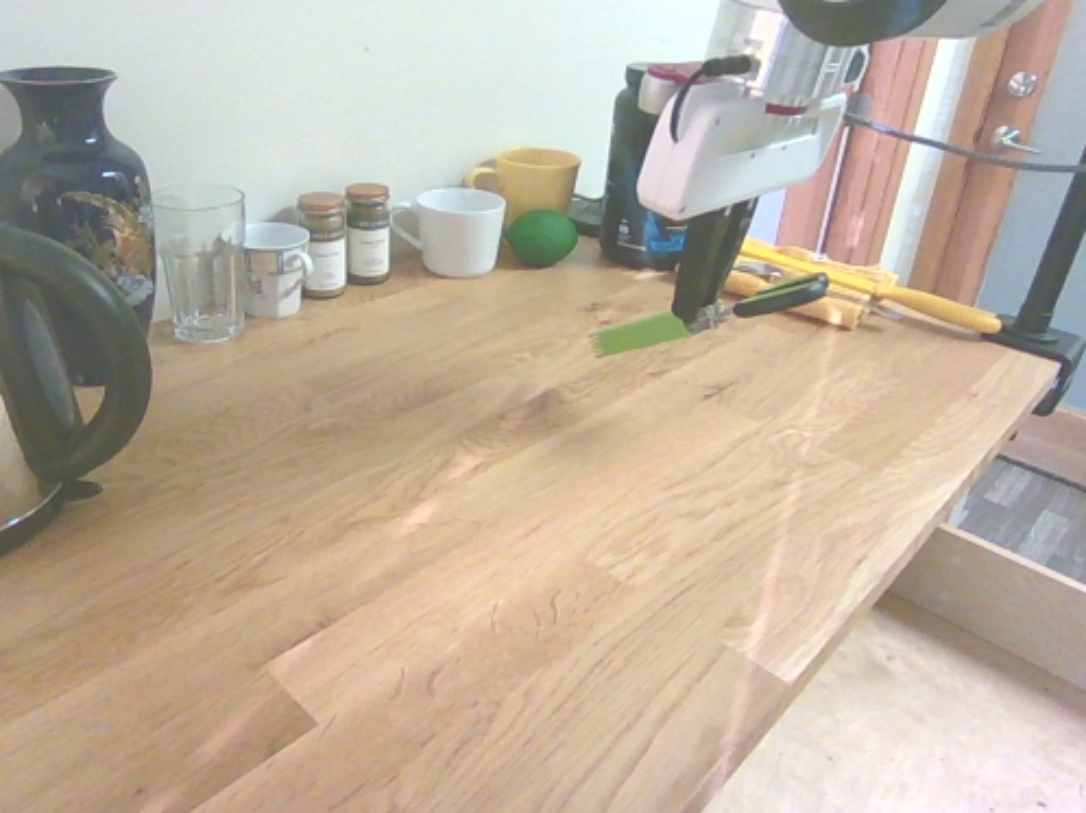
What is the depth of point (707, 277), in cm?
61.4
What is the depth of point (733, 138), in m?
0.529
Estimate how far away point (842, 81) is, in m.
0.542
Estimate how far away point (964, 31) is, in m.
0.444
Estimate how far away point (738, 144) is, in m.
0.538
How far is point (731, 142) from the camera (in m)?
0.530
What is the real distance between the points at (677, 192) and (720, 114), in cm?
5.2
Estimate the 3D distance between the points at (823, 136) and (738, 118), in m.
0.144
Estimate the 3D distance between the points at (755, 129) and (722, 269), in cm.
11.7
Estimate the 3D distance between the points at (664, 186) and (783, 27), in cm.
11.6
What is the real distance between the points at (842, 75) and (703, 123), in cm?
10.8
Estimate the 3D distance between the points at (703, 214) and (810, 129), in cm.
10.2
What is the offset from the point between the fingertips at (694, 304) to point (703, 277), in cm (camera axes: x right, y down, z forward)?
-0.2, -1.8, -2.9
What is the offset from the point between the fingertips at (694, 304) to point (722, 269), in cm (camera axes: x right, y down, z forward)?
1.5, -2.5, -2.1
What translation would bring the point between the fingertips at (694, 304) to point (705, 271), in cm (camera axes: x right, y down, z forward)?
-0.1, -2.3, -3.3
